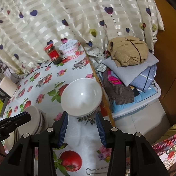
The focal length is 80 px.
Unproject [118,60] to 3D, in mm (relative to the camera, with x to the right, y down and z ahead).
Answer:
(202, -181, 508)

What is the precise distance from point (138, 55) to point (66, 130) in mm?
506

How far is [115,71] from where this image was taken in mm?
533

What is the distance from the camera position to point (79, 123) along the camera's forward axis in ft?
0.72

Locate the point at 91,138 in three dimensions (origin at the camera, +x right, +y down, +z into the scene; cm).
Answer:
(1.3, 12.8, 18.6)

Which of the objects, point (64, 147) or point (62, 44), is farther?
point (62, 44)

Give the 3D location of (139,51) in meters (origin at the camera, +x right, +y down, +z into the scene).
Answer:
(0.313, -0.217, 0.392)

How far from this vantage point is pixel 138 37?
0.53 m

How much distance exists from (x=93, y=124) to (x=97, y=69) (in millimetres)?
520

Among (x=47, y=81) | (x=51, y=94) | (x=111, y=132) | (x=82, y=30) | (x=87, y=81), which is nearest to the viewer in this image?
(x=111, y=132)

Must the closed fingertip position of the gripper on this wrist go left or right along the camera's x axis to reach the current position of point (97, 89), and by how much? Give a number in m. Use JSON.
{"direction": "right", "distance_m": 0.032}

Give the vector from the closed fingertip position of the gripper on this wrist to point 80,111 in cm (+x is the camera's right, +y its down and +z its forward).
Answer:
(-0.9, 1.4, 6.4)

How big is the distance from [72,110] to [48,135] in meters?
0.14

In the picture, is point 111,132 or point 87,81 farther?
point 87,81

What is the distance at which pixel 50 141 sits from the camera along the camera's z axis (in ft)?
0.19

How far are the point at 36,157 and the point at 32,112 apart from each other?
0.561 ft

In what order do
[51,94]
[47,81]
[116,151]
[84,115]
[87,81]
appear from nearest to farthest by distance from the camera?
[116,151]
[84,115]
[87,81]
[51,94]
[47,81]

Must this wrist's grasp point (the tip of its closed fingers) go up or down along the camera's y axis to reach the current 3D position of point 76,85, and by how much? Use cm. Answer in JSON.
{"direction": "up", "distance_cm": 5.0}

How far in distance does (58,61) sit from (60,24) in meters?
0.27

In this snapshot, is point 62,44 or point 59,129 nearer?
point 59,129

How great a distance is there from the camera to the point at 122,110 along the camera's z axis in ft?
1.67

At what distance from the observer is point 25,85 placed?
0.50 metres

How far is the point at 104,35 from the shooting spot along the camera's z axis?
0.49m

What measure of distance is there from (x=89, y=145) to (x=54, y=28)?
0.64m

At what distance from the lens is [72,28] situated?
41.5cm

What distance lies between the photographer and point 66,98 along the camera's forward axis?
222mm

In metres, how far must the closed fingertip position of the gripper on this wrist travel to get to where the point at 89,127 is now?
0.10
